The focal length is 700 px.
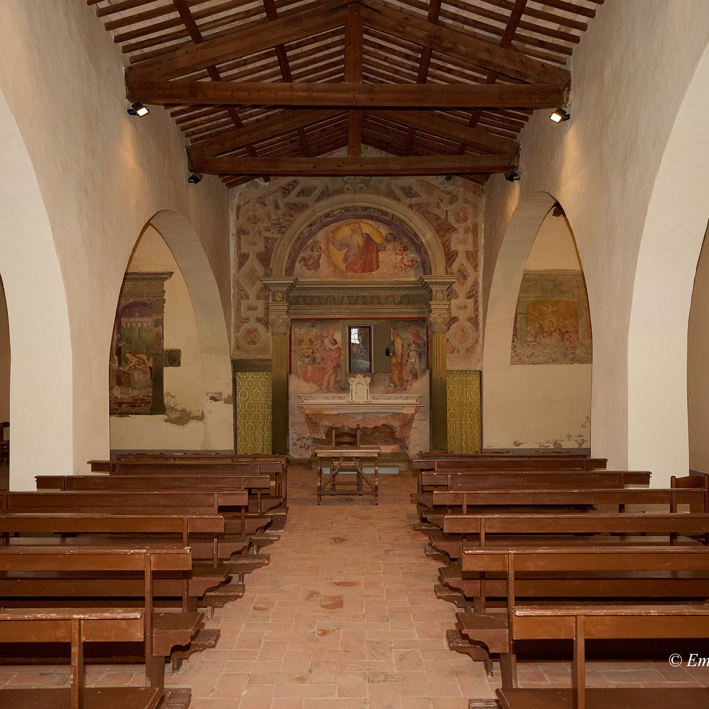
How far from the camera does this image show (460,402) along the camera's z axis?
14812 millimetres

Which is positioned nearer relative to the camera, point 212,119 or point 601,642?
point 601,642

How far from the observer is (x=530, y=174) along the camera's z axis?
10.4 m

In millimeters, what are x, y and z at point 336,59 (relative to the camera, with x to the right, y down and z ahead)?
(-286, -4618, 10922)

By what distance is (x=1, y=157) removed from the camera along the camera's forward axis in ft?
18.8

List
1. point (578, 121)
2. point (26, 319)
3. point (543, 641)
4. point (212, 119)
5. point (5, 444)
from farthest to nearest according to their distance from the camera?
point (5, 444) → point (212, 119) → point (578, 121) → point (26, 319) → point (543, 641)

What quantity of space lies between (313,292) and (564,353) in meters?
5.56

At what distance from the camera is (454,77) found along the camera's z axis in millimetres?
10203

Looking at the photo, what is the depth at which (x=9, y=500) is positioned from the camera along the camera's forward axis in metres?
5.14

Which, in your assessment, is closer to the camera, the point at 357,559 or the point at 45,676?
the point at 45,676

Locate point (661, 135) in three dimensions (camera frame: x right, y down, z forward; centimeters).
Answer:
(257, -183, 583)

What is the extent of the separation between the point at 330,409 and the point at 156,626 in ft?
35.6

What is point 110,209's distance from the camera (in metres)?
7.74

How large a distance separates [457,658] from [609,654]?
0.89 m

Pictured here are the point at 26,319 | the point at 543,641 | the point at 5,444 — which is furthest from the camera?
the point at 5,444

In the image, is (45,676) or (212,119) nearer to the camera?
(45,676)

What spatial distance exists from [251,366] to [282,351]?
0.81m

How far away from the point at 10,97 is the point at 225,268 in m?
9.03

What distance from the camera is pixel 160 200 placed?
9594 mm

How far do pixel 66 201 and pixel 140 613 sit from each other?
506 cm

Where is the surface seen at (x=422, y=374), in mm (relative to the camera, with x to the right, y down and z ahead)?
(1480, 434, 15156)

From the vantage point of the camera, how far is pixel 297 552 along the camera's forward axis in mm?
7105

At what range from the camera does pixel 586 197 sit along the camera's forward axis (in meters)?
7.86
